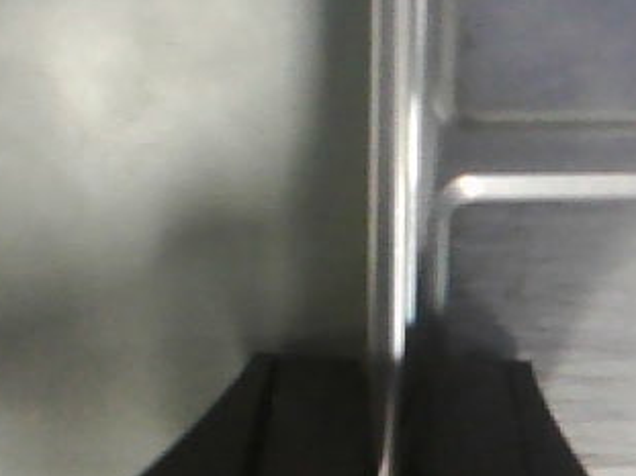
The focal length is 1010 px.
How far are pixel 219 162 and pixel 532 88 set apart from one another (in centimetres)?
3.9

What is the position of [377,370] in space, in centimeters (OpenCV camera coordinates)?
(0.7, 1.5, 11.2)

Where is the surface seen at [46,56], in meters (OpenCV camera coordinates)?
(-0.032, -0.022, 0.121)

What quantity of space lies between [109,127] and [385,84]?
38mm

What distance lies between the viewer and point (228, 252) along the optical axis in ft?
0.42

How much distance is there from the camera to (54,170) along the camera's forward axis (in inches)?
4.94

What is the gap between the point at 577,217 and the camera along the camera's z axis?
121mm

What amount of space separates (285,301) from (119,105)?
0.03m

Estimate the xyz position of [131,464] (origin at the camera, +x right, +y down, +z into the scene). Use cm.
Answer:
(-2.4, 2.9, 13.2)

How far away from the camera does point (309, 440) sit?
3.89 inches

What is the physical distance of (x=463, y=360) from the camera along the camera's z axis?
0.11 metres

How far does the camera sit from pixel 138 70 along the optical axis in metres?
0.12

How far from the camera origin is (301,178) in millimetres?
124

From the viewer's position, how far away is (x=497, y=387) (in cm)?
10.6

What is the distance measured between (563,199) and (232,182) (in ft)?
0.13

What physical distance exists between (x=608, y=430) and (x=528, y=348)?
17 mm

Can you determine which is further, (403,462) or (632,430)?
(632,430)

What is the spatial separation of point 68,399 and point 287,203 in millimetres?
39

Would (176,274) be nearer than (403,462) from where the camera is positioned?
No

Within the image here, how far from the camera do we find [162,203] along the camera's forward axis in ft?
0.41
